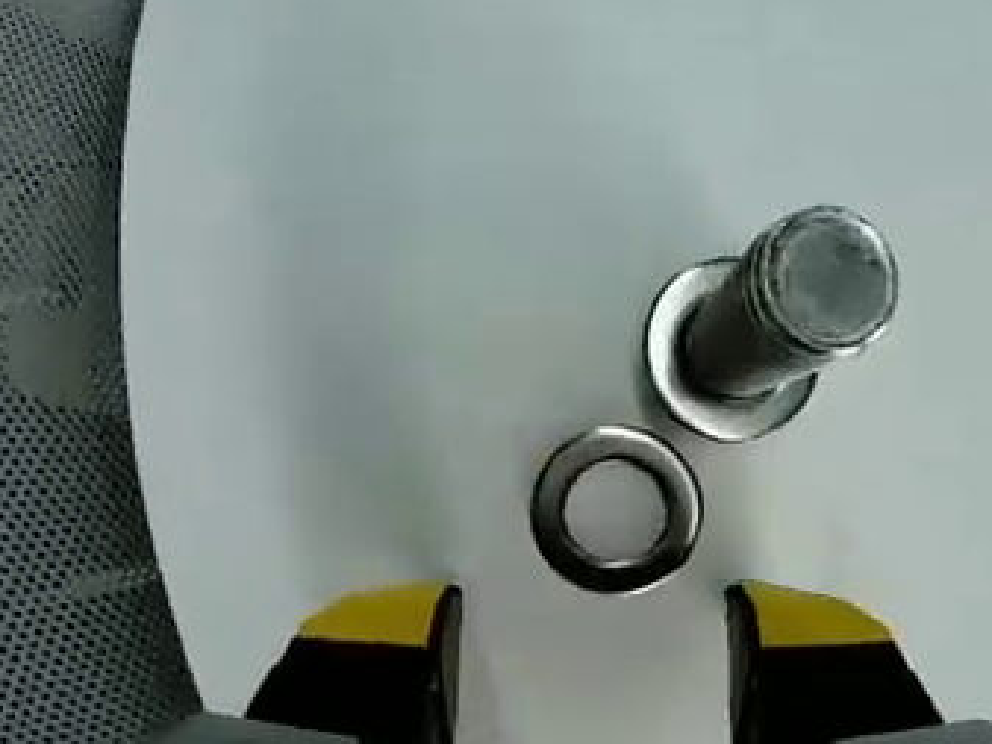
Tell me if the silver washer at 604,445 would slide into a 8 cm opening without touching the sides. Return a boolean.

true

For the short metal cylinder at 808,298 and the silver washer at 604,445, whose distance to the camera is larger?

the silver washer

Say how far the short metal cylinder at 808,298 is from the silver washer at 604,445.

roughly 62 mm

